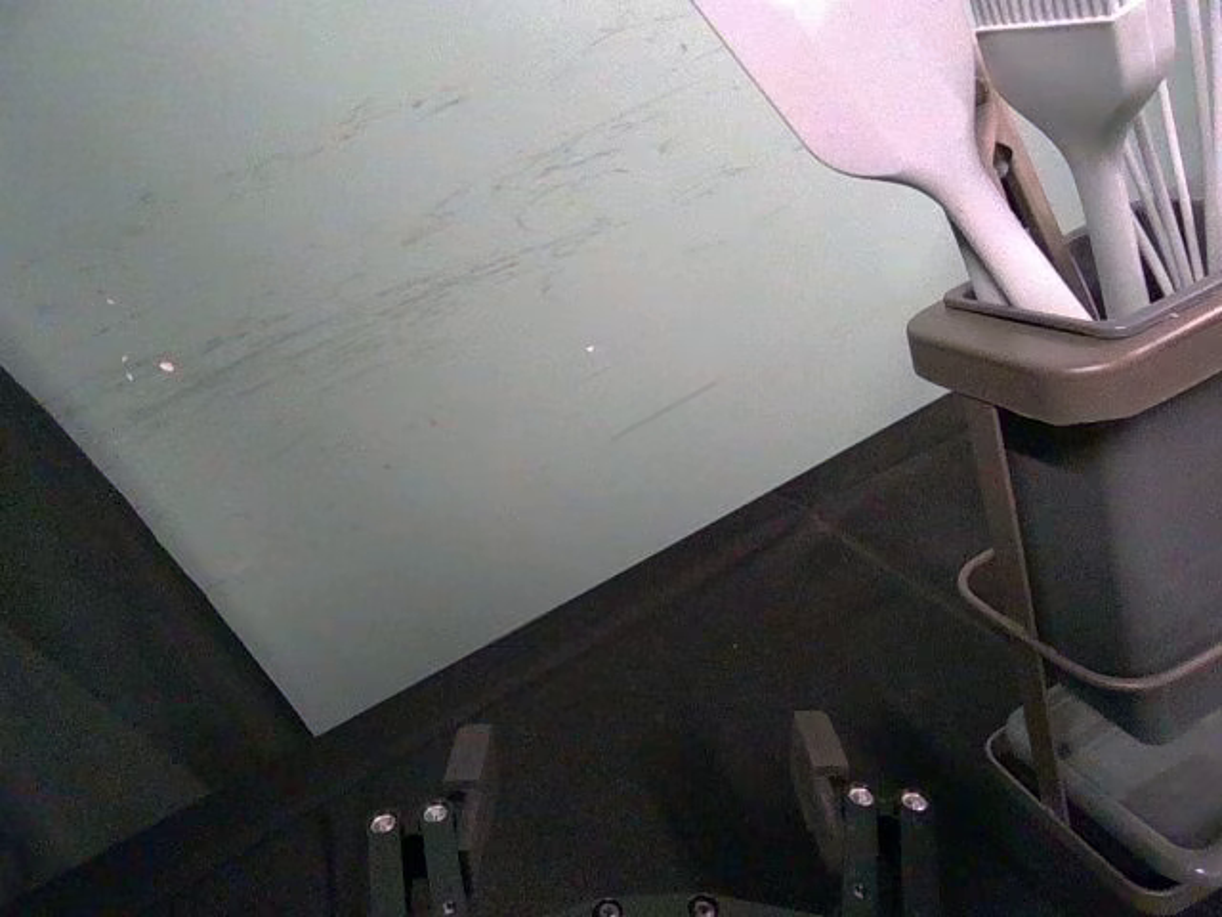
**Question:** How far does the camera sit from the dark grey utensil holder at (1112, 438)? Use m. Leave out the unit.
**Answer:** 0.202

